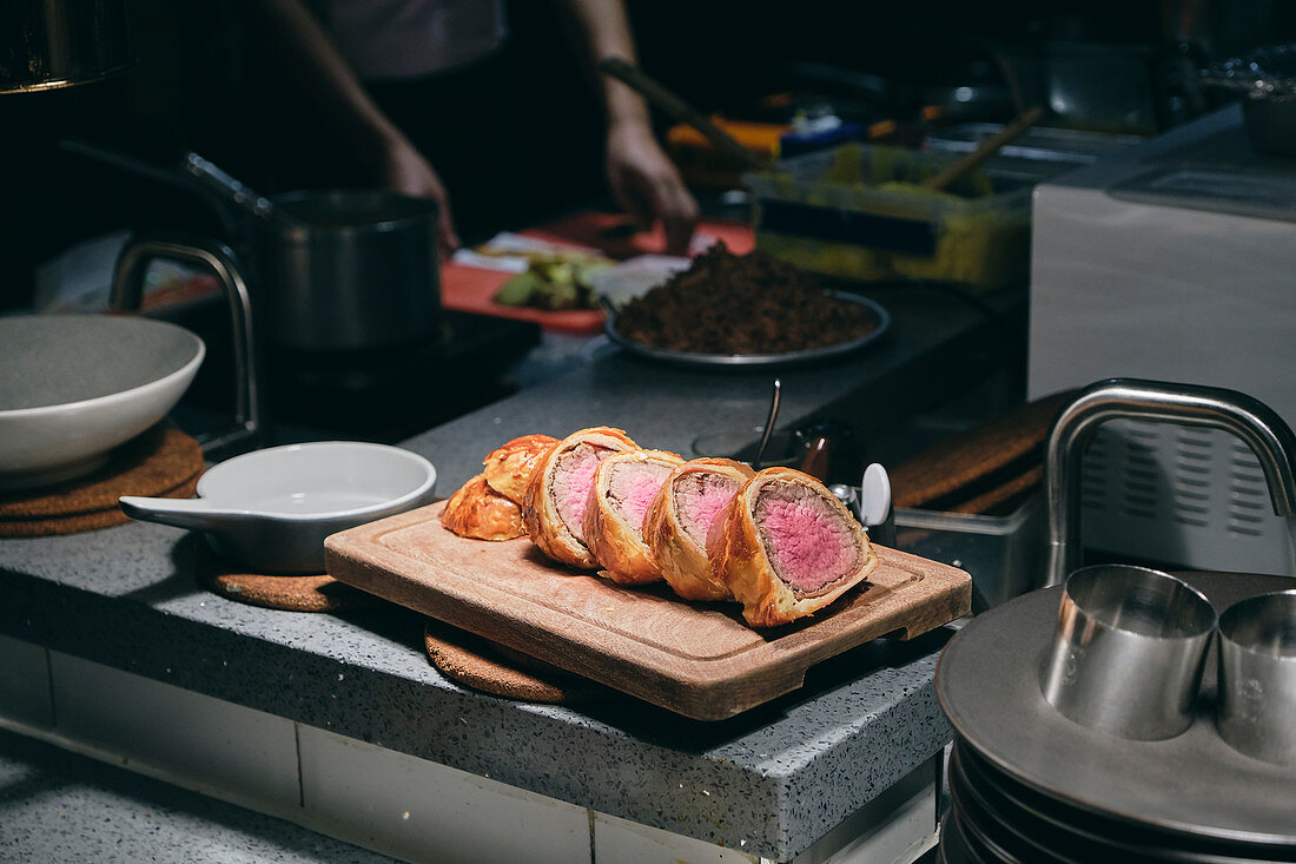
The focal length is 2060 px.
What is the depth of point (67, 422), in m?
1.38
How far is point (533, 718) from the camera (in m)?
1.20
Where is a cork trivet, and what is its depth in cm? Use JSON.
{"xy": [279, 588], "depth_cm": 133.5}
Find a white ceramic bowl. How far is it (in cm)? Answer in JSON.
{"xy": [295, 501], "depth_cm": 141.4}
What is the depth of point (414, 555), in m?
1.27
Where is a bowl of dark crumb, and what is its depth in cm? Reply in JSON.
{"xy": [744, 315], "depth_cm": 178.8}
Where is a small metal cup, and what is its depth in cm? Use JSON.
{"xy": [1128, 652], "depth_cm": 99.2}
